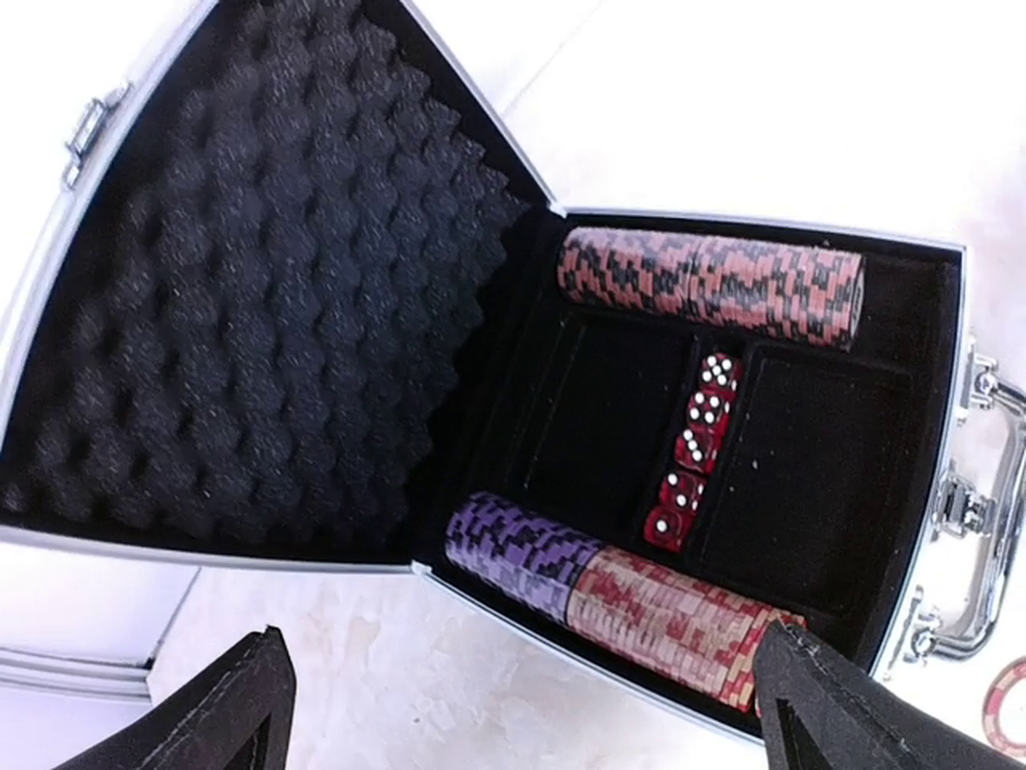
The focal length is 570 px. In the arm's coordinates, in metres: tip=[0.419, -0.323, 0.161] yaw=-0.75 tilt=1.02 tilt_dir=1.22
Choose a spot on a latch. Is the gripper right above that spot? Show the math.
Latch: pixel (98, 113)
Spot straight below the gripper: (691, 643)
Error right in the picture ≈ -0.056 m
Error up in the picture ≈ 0.107 m
Picture right, in the arm's axes = (cos(yaw), sin(yaw)) = (cos(-0.75), sin(-0.75)) = (0.732, -0.682)
Picture up, in the arm's axes = (-sin(yaw), cos(yaw)) = (0.682, 0.732)
Move = error right × picture right + error up × picture up = -0.056 × (0.732, -0.682) + 0.107 × (0.682, 0.732) = (0.032, 0.117) m
New position = tip + move = (0.419, -0.323) + (0.032, 0.117) = (0.451, -0.206) m
Length of the move = √(0.032² + 0.117²) = 0.121 m
Lined up (within 0.02 m)? 0.121 ≥ 0.02, so no
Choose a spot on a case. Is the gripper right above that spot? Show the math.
Case: pixel (290, 332)
Spot straight below the gripper: (691, 643)
Error right in the picture ≈ -0.095 m
Error up in the picture ≈ 0.105 m
Picture right, in the arm's axes = (cos(yaw), sin(yaw)) = (cos(-0.75), sin(-0.75)) = (0.732, -0.682)
Picture up, in the arm's axes = (-sin(yaw), cos(yaw)) = (0.682, 0.732)
Move = error right × picture right + error up × picture up = -0.095 × (0.732, -0.682) + 0.105 × (0.682, 0.732) = (0.002, 0.142) m
New position = tip + move = (0.419, -0.323) + (0.002, 0.142) = (0.421, -0.181) m
Length of the move = √(0.002² + 0.142²) = 0.142 m
Lined up (within 0.02 m)? 0.142 ≥ 0.02, so no
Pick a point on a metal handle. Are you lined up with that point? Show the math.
Metal handle: pixel (967, 637)
Spot straight below the gripper: (691, 643)
Error right in the picture ≈ 0.101 m
Error up in the picture ≈ -0.018 m
Picture right, in the arm's axes = (cos(yaw), sin(yaw)) = (cos(-0.75), sin(-0.75)) = (0.732, -0.682)
Picture up, in the arm's axes = (-sin(yaw), cos(yaw)) = (0.682, 0.732)
Move = error right × picture right + error up × picture up = 0.101 × (0.732, -0.682) + (-0.018) × (0.682, 0.732) = (0.062, -0.082) m
New position = tip + move = (0.419, -0.323) + (0.062, -0.082) = (0.481, -0.405) m
Length of the move = √(0.062² + (-0.082)²) = 0.103 m
Lined up (within 0.02 m)? 0.103 ≥ 0.02, so no
